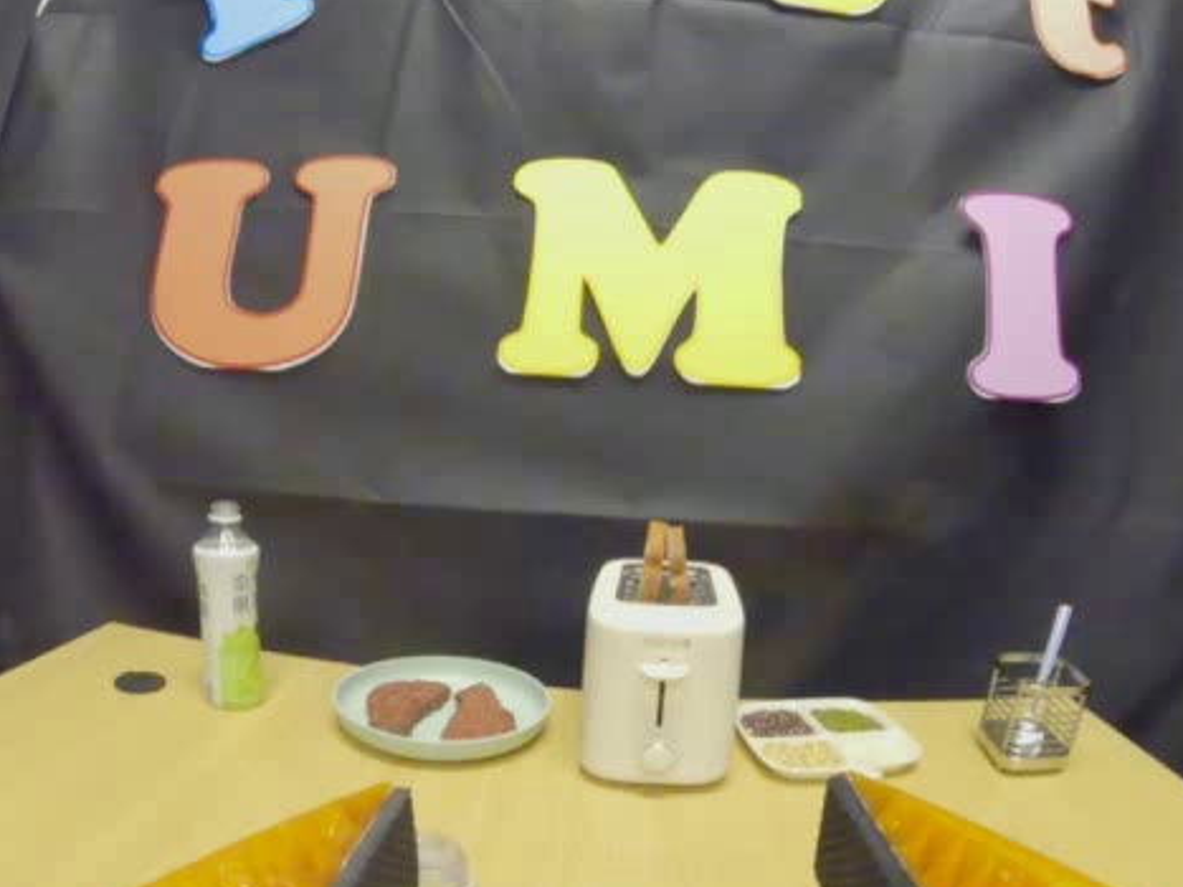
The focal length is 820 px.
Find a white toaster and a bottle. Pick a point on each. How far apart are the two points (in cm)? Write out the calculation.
White toaster: pixel (654, 642), depth ≈ 58.2 cm
Bottle: pixel (226, 553), depth ≈ 62.3 cm
Offset in the image plane ≈ 36.1 cm
Depth offset = 62.3 - 58.2 = 4.1 cm
Total distance = √(offset in the image plane² + depth offset²) = √(36.1² + 4.1²) = 36.3 cm
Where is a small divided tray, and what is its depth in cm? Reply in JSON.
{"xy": [822, 738], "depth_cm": 66.9}
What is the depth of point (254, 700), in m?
0.65
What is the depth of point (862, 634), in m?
0.90
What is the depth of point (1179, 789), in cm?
52.8
